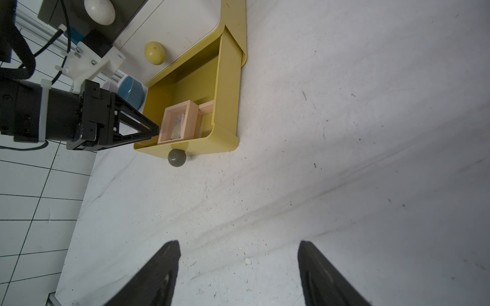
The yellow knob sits 24 cm from the camera.
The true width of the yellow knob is 3 cm.
